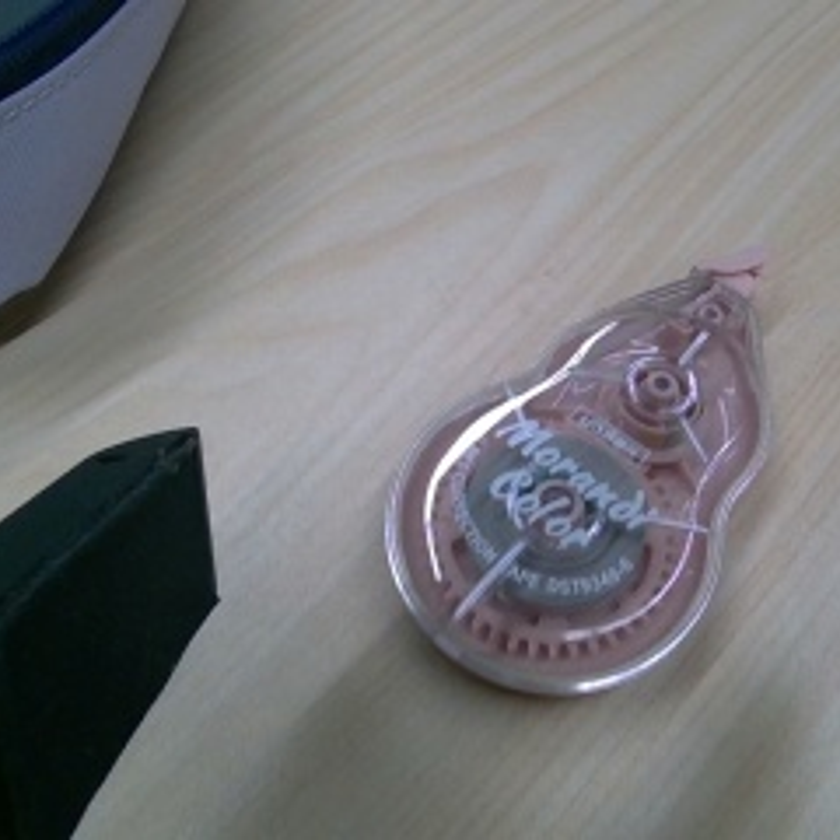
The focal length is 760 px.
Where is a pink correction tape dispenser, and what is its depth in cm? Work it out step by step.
Pixel: (572, 481)
Opposite edges: (424, 624), (760, 396)
Apparent size = √((760 - 424)² + (624 - 396)²) = 406 px
Real size ≈ 6.8 cm
Distance = focal length · real size / apparent size = 760 · 6.8 / 406 = 12.7 cm
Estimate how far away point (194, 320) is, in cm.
15.2
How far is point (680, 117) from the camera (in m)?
0.185
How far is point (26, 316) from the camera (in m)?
0.153
